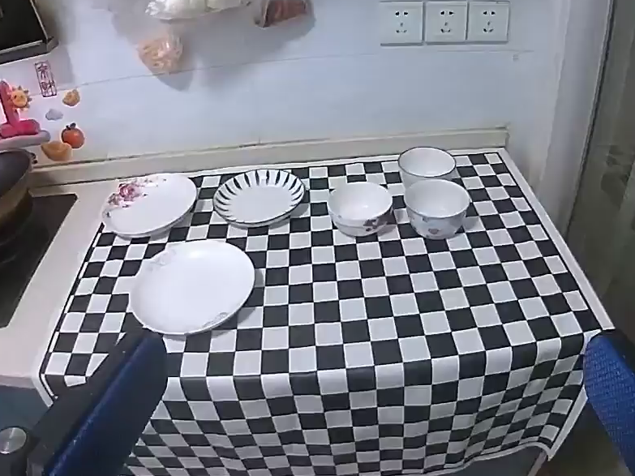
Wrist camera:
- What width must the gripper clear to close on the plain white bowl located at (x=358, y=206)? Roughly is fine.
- 107 millimetres.
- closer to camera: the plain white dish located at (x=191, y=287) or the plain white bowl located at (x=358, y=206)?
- The plain white dish.
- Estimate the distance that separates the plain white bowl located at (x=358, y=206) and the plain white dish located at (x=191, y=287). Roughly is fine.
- 316 millimetres.
